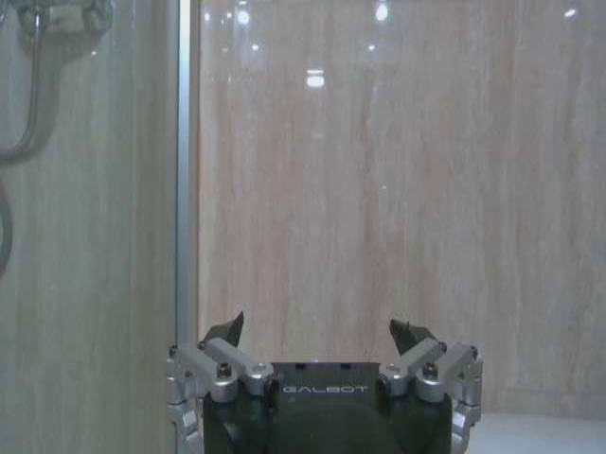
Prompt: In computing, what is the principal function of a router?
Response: Forwarding data packets between networks.

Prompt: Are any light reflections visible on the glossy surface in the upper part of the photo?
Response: Yes, several small bright reflections.

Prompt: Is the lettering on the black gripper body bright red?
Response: No, the lettering is whitish.

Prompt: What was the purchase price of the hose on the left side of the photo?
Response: The price of the hose cannot be determined from the photo.

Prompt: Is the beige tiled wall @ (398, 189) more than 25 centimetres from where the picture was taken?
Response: Yes.

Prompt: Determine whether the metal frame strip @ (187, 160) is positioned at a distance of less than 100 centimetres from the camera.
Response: Yes.

